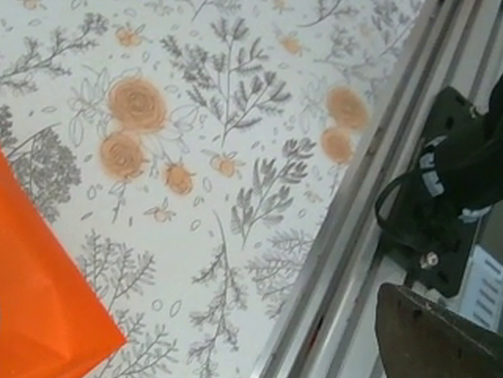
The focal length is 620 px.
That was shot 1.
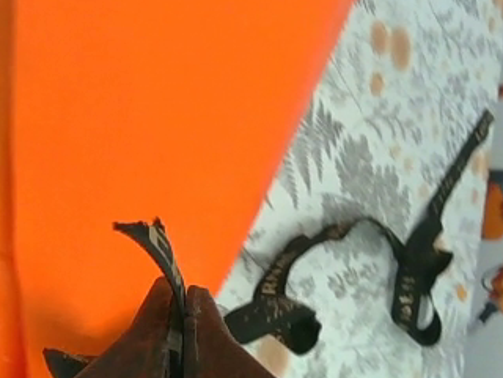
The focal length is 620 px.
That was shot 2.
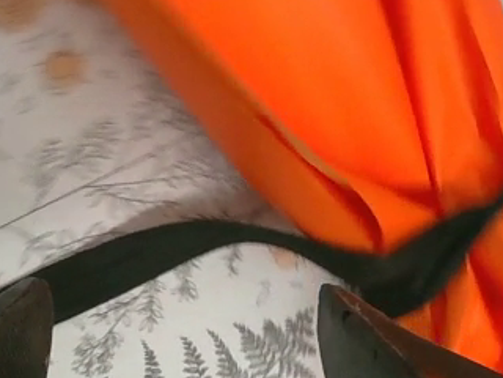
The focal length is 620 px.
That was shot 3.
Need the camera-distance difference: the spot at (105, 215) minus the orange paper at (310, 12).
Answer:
approx. 3.6cm
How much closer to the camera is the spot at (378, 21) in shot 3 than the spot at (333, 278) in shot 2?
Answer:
24.8cm
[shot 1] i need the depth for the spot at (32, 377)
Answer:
approx. 26.1cm
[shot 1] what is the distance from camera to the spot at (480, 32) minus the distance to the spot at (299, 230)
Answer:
approx. 24.1cm
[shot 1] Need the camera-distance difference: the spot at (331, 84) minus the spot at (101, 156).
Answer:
approx. 14.0cm
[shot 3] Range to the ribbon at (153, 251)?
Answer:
approx. 27.1cm
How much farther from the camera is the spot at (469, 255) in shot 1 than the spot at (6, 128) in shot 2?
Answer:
25.4cm
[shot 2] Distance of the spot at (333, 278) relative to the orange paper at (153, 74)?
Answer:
approx. 27.2cm
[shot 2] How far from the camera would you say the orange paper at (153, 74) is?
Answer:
approx. 28.6cm
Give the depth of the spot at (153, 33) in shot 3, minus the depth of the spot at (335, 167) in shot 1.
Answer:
-23.9cm
